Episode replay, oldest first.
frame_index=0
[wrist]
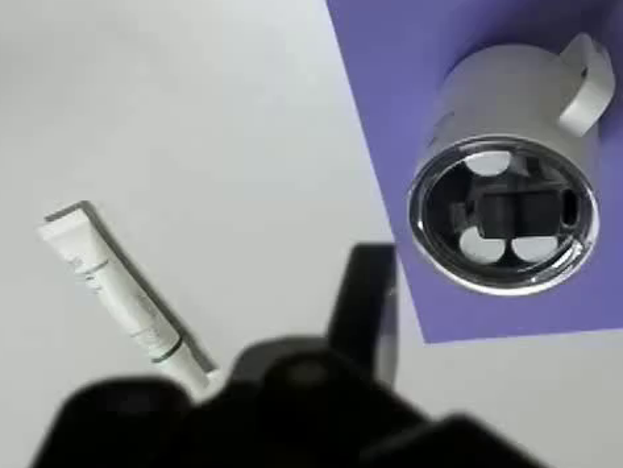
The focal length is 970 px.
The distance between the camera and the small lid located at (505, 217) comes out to 42 centimeters.
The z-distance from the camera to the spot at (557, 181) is 42 centimeters.
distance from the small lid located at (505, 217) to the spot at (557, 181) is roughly 3 centimeters
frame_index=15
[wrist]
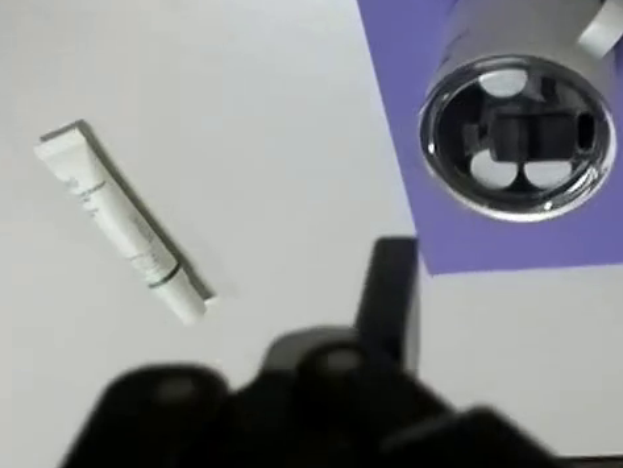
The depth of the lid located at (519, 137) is 40 centimeters.
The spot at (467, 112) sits 41 centimeters from the camera.
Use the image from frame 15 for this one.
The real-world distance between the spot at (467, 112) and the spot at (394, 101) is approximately 11 centimeters.
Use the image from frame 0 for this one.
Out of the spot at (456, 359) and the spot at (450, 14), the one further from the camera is the spot at (456, 359).
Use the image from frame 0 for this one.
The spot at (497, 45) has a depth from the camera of 47 centimeters.
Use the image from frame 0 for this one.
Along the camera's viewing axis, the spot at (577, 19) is 45 centimeters out.
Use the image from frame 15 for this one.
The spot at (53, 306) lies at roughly 68 centimeters from the camera.
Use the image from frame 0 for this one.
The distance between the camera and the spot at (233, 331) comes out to 63 centimeters.
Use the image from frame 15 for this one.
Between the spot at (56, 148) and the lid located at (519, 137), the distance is 30 centimeters.
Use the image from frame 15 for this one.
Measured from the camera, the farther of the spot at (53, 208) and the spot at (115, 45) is the spot at (53, 208).
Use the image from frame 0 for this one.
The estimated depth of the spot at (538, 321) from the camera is 57 centimeters.
